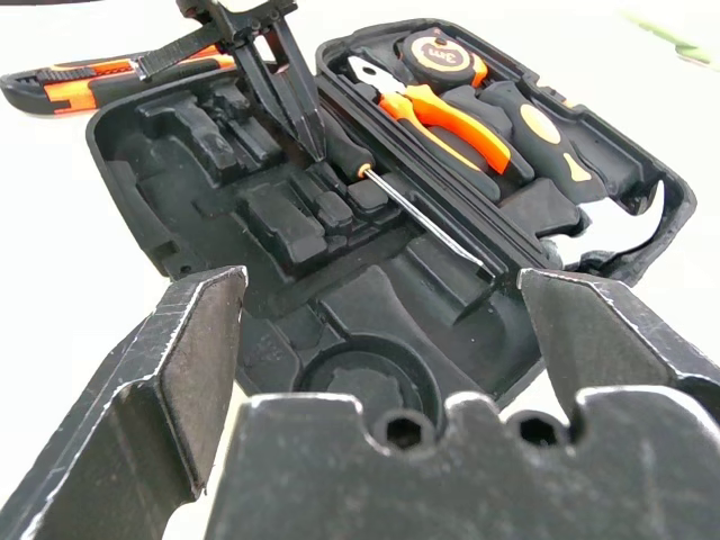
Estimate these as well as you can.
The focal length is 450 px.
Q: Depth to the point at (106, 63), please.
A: Estimated at 0.284 m.
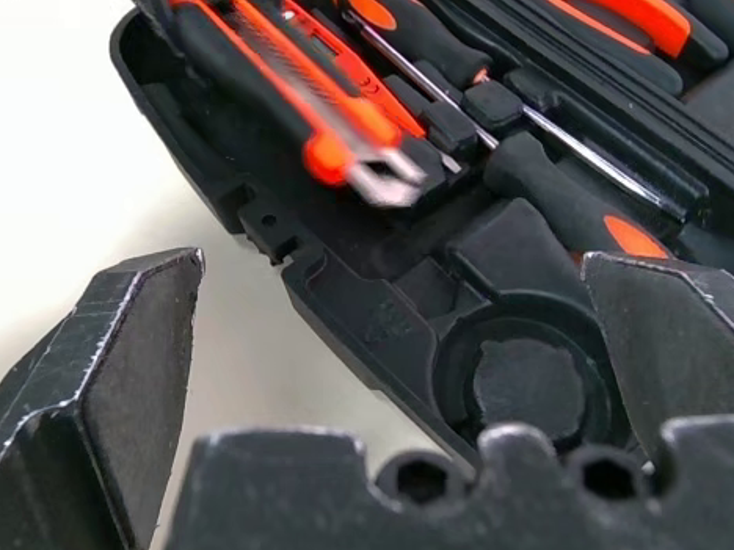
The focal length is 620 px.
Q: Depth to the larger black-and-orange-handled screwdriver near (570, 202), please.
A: Estimated at 0.206 m.
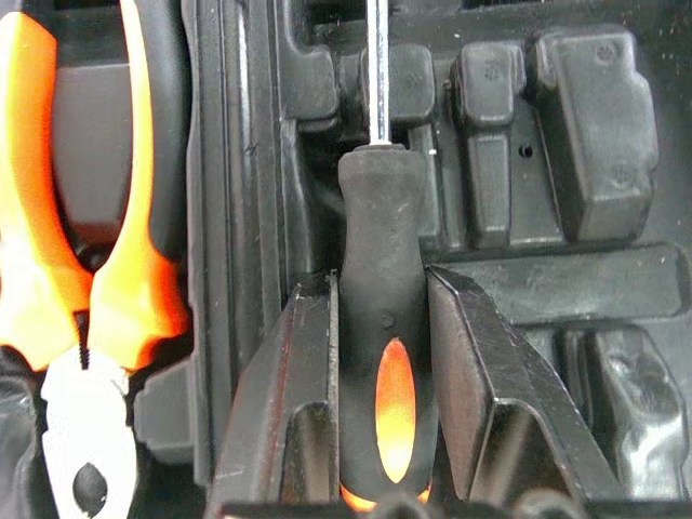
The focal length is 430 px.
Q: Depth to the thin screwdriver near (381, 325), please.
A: Estimated at 0.097 m.
